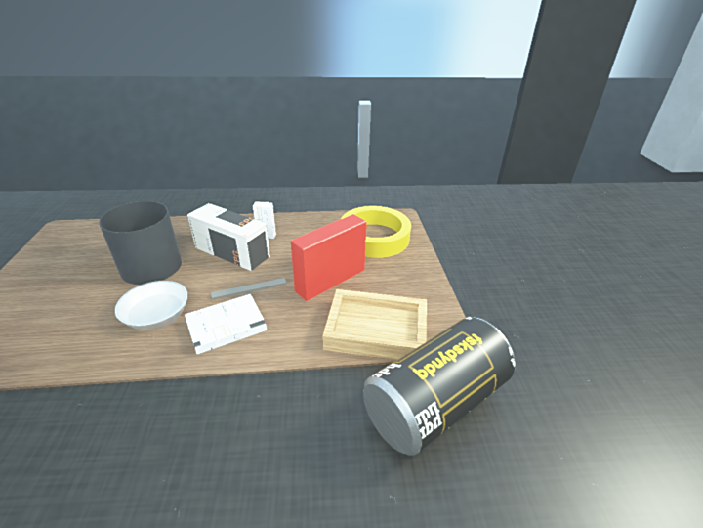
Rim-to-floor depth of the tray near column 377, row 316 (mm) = 12
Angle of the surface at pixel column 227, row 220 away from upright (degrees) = 90
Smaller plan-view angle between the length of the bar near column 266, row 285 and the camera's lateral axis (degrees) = 20
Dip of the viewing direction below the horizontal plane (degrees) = 36
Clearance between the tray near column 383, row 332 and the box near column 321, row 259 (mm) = 24
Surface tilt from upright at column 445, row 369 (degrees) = 73
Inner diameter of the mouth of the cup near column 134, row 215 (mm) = 72
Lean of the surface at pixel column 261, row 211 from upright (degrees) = 2
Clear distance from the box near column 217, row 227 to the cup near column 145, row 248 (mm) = 24
